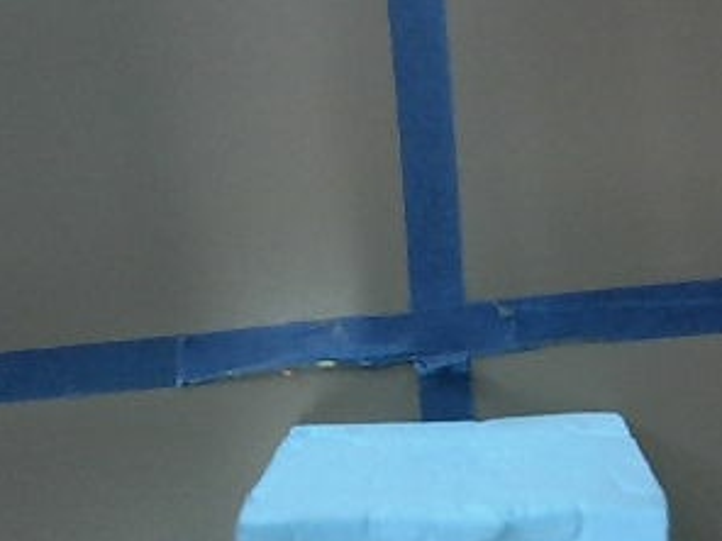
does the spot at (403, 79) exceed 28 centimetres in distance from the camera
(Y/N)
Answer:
N.
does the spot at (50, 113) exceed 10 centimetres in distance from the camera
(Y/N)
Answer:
Y.
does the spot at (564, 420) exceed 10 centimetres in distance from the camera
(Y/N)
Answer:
Y.
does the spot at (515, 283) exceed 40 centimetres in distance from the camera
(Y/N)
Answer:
N.
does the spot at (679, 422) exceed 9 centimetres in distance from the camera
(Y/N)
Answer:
Y.
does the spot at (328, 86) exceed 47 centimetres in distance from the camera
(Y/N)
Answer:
N.
